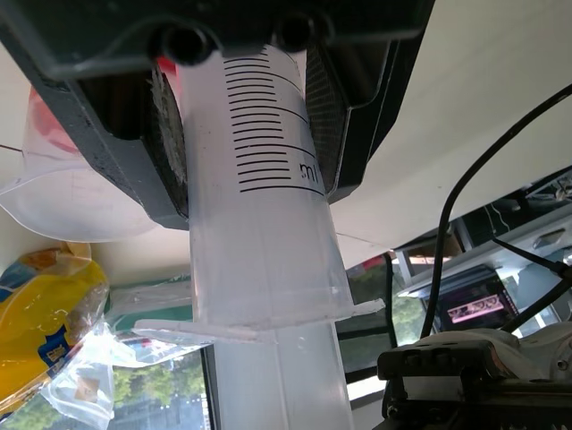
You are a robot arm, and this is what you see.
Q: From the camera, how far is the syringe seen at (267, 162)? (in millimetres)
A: 79 millimetres
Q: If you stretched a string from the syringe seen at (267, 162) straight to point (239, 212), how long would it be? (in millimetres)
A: 13 millimetres
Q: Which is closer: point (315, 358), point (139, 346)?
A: point (315, 358)
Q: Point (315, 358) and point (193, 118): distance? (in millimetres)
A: 62 millimetres
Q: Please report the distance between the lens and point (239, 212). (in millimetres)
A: 75 millimetres
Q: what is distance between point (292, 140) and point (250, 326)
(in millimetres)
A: 42 millimetres
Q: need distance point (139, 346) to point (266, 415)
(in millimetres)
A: 443 millimetres
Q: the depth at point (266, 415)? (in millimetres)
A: 67 millimetres
